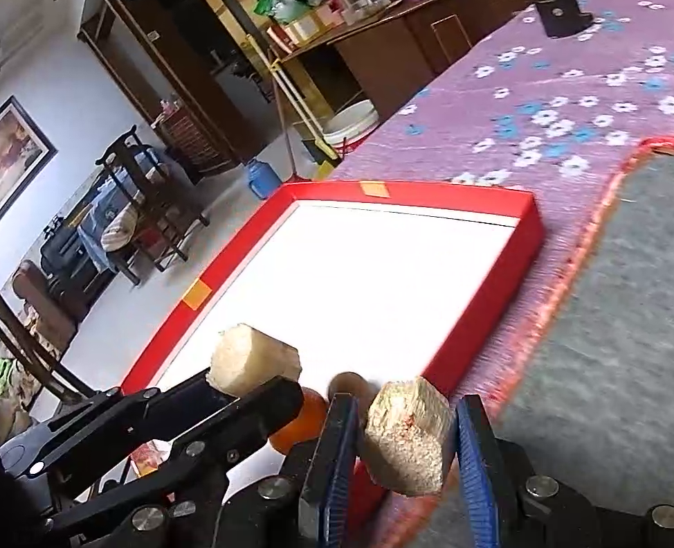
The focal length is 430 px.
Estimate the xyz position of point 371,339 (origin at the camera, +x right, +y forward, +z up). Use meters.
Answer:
(0.020, 0.240, -0.037)

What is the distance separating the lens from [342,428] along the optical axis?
0.101 m

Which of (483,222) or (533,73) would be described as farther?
(533,73)

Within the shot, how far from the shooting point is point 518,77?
40.0 centimetres

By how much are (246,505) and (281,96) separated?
2393 millimetres

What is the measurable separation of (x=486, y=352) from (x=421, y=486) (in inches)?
4.37

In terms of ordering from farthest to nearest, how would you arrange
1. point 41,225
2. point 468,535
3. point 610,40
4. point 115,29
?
point 41,225, point 115,29, point 610,40, point 468,535

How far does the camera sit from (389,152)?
0.422 meters

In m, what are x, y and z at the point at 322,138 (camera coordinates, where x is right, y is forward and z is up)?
(-0.092, 2.270, 0.740)

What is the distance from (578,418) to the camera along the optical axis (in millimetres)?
145

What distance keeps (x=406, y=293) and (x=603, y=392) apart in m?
0.131

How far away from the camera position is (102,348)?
301.8 cm

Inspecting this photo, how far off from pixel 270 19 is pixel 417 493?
220.3cm

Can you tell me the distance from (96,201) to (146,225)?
0.755 metres

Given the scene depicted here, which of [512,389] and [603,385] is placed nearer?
[603,385]

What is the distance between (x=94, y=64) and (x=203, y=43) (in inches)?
56.77

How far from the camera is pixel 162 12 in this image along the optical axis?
3074mm

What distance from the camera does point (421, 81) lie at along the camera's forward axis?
1529mm

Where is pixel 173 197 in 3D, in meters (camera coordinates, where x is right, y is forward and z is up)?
(-1.333, 3.233, 0.615)

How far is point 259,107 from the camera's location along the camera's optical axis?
14.730 feet

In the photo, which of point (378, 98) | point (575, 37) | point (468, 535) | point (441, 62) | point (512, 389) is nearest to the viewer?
point (468, 535)

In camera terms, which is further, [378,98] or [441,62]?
[378,98]

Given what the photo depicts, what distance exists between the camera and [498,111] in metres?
0.369
